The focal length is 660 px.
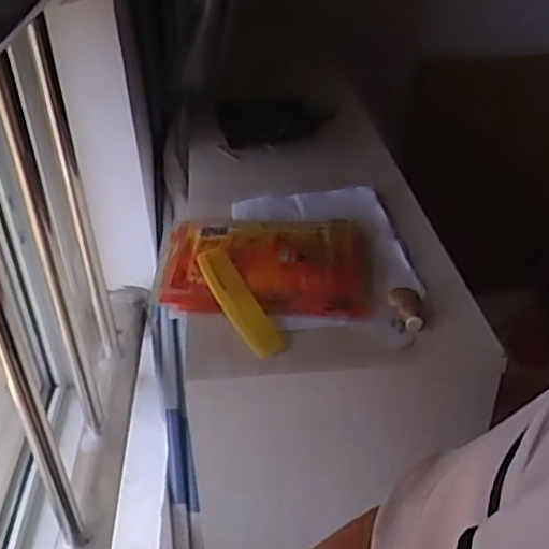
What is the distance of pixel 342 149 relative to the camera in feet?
2.610

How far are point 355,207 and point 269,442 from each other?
0.864 ft

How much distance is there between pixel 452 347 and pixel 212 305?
0.628ft

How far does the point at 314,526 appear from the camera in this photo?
529mm

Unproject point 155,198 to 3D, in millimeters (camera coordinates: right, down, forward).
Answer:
(-154, -98, 852)

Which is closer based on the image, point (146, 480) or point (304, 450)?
point (304, 450)

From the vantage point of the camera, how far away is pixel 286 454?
510 millimetres

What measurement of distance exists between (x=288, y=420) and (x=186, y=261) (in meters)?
0.168

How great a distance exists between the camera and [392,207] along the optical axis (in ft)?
2.243

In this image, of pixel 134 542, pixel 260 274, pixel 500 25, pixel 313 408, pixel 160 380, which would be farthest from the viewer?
pixel 500 25

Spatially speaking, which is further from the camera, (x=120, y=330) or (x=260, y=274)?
(x=120, y=330)

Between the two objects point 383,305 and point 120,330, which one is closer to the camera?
point 383,305

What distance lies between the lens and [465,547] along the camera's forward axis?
257 mm

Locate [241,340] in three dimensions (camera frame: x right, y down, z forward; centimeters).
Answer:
(-2.5, 5.0, 50.5)

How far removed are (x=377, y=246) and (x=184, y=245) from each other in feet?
0.575

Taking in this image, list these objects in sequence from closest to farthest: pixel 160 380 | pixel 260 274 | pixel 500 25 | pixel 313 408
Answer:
pixel 313 408 → pixel 260 274 → pixel 160 380 → pixel 500 25

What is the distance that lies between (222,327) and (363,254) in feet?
0.486

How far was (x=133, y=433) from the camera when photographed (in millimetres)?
850

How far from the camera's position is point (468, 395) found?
49.8 cm

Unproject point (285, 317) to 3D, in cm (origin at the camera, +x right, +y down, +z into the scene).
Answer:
(0.8, 3.4, 52.7)

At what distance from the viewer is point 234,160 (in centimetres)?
79.7

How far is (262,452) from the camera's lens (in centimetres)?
50.9

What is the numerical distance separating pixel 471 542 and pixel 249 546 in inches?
11.99
